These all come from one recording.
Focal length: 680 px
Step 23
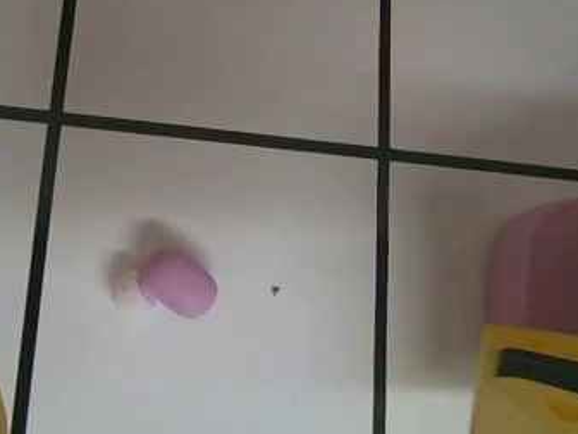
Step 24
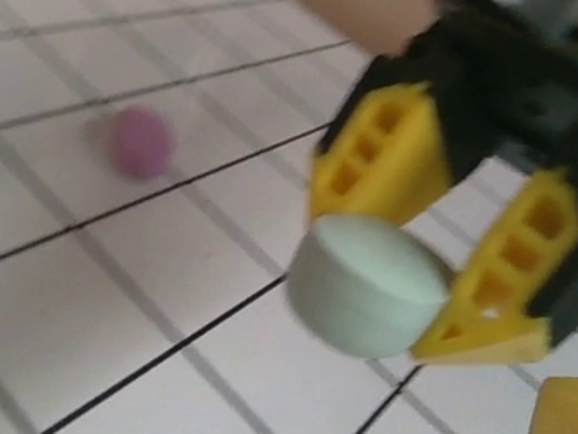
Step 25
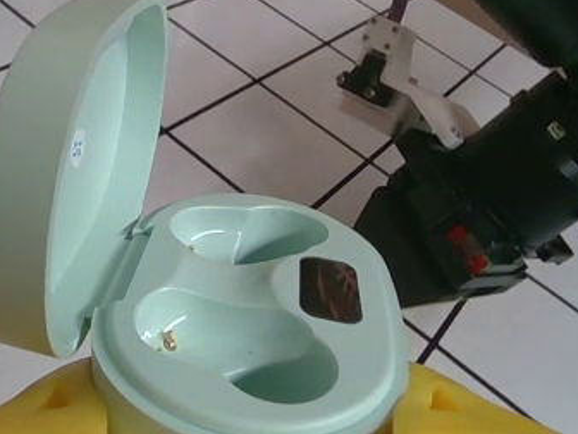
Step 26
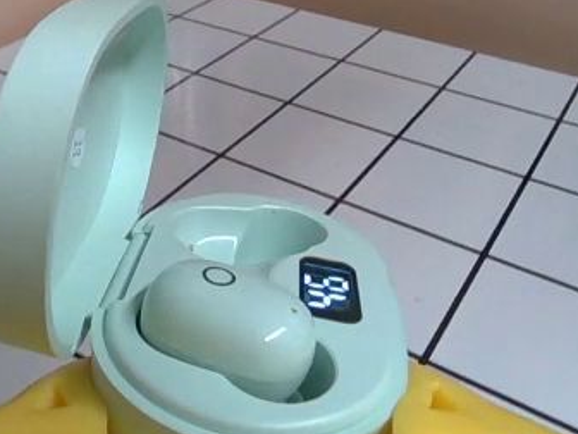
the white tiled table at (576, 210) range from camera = 477 mm
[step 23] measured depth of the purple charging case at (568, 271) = 200 mm
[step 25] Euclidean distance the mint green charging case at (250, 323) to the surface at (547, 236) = 236 mm
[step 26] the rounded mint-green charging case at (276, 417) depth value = 72 mm
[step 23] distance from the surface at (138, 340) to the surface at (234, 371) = 28 mm
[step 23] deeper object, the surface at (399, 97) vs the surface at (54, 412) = The surface at (399, 97)
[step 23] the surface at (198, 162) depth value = 198 mm
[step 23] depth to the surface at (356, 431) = 201 mm
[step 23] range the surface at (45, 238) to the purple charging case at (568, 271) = 147 mm
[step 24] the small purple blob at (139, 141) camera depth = 464 mm
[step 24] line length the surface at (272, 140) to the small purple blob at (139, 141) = 148 mm
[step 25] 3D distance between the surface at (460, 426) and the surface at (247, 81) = 429 mm
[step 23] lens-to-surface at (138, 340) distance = 187 mm
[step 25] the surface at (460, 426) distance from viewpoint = 77 mm
